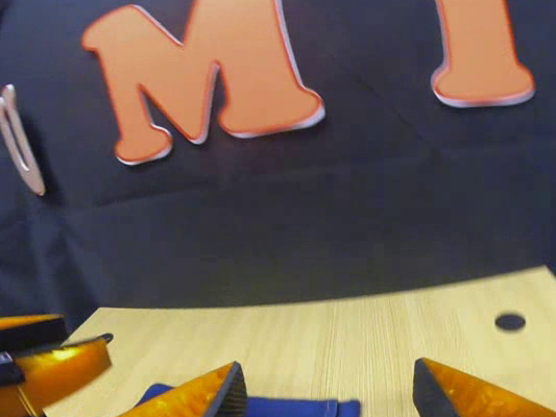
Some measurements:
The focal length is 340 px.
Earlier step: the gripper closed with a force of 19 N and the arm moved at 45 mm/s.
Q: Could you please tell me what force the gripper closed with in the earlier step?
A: The gripper closed with a force of 19 N.
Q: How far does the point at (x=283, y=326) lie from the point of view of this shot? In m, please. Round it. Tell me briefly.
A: Approximately 0.61 m.
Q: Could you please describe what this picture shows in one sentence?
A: A gripper with orange fingers is over a light wooden table with a dark blue item on it, in front of a dark cloth backdrop with large orange letters.
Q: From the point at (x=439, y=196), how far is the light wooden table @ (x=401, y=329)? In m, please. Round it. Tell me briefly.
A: Just about 0.27 m.
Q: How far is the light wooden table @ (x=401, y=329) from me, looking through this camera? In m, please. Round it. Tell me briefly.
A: 0.51 m.
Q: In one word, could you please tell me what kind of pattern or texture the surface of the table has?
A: Woodgrain
